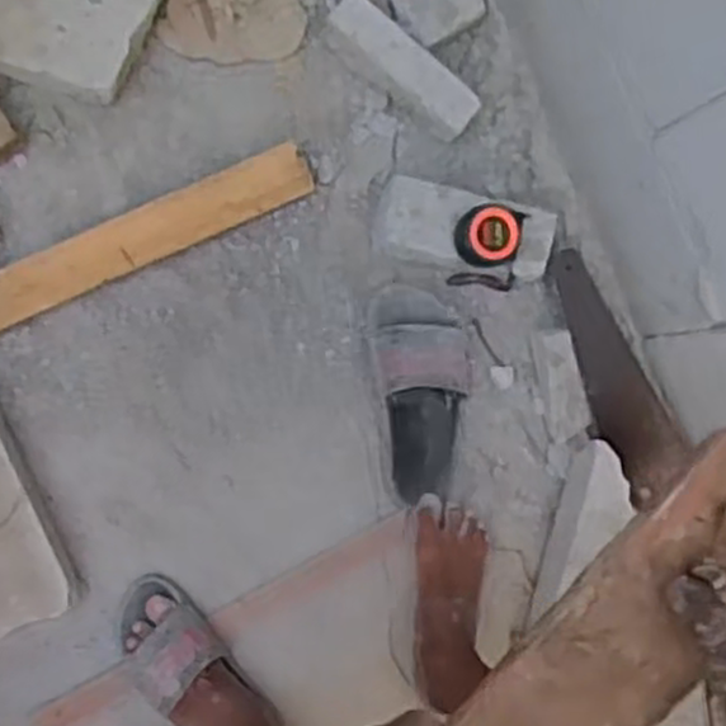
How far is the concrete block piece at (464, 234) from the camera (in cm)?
117.4
